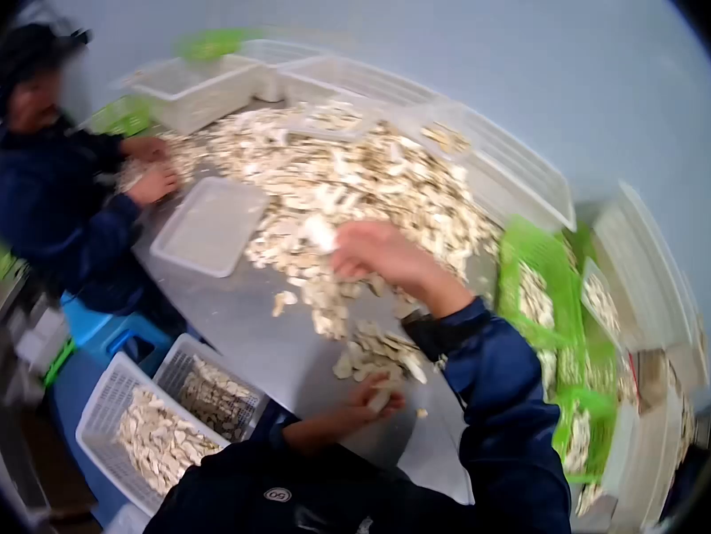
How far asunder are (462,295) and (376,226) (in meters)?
0.122

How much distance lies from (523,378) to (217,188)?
0.727m

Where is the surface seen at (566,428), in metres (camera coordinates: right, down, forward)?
(0.447, 0.341, 0.365)

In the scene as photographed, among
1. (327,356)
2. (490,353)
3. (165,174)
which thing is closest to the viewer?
(490,353)

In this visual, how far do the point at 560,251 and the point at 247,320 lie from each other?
831 mm

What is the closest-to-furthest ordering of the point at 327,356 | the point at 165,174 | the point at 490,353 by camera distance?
the point at 490,353 → the point at 327,356 → the point at 165,174

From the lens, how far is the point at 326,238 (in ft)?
0.982

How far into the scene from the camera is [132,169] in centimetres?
57.1

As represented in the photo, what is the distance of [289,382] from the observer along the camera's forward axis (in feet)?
1.406

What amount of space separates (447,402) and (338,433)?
0.777ft

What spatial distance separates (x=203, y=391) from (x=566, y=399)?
3.893 feet

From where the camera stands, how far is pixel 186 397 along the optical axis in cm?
83.4

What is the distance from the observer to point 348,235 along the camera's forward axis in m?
0.309

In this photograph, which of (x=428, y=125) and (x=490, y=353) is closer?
(x=490, y=353)

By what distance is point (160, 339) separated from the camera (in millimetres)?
924

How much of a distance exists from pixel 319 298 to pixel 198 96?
34.95 inches

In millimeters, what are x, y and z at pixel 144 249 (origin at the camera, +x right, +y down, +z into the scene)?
(-474, -37, 475)

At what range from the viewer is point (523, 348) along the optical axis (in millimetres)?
260

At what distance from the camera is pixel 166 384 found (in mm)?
785

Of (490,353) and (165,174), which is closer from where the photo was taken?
(490,353)

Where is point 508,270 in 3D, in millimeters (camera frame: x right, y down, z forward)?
(387, 9, 613)

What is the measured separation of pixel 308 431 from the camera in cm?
32.0
